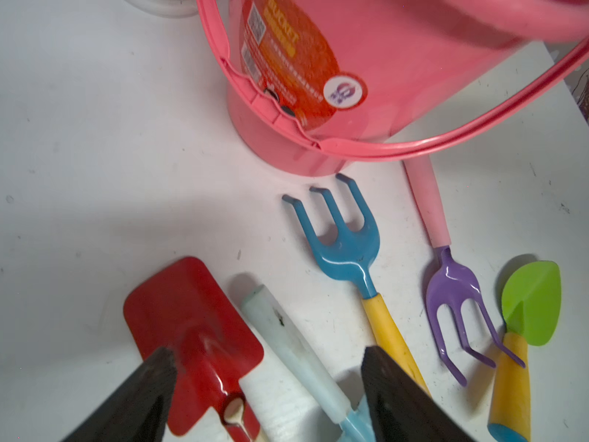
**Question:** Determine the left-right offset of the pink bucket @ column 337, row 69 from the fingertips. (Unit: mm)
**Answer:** right: 34 mm

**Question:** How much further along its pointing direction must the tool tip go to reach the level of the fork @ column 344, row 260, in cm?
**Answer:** ~11 cm

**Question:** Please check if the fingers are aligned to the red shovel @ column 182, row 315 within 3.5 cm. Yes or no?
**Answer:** no

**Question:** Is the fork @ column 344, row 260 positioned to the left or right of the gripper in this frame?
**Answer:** right

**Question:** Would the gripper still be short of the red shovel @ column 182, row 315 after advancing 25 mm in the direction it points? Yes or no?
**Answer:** yes

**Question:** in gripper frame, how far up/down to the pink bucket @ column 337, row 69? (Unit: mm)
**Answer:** up: 93 mm

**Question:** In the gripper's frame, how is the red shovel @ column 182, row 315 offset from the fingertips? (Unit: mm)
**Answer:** left: 61 mm, then down: 48 mm, then forward: 63 mm

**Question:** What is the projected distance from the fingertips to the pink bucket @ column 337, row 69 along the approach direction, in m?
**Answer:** ~0.08 m

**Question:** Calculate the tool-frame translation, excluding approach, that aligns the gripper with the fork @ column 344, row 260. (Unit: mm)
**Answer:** right: 64 mm, then down: 41 mm

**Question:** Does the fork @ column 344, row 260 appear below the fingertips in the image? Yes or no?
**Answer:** no

